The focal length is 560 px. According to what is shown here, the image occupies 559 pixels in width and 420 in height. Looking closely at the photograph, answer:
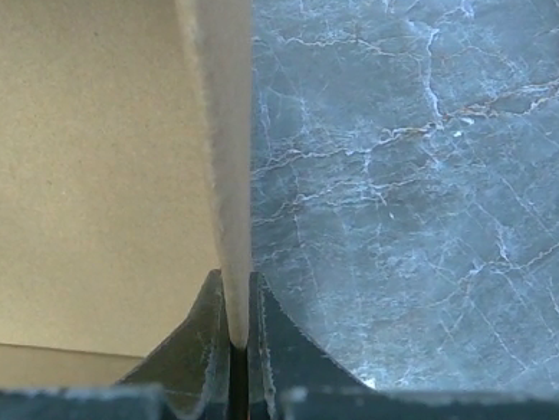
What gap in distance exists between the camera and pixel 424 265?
220 millimetres

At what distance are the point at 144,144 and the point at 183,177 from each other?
14 mm

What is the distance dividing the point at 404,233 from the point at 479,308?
0.039m

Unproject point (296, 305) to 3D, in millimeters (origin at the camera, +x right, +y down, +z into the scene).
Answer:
(6, 37, 218)

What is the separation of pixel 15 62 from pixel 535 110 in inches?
7.67

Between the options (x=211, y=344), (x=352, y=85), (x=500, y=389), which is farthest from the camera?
(x=352, y=85)

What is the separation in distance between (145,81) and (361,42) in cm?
12.9

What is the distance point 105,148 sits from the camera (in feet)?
0.495

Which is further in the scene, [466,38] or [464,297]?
[466,38]

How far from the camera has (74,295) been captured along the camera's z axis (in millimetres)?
192

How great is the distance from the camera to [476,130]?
0.758ft

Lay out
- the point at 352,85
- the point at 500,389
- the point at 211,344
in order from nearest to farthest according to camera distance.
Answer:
1. the point at 211,344
2. the point at 500,389
3. the point at 352,85

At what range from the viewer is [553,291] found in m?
0.217

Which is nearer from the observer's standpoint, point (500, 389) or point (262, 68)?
point (500, 389)

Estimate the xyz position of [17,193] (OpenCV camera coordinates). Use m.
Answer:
(-0.078, -0.005, 0.164)

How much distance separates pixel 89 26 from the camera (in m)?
0.128

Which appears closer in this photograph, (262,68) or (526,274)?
(526,274)

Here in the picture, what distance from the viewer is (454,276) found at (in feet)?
0.719

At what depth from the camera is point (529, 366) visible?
0.695 ft

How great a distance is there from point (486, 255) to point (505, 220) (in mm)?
16

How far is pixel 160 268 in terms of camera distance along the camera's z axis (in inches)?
7.05

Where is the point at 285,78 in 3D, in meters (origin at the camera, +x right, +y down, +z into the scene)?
(0.002, -0.055, 0.238)

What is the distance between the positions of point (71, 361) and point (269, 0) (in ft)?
0.562
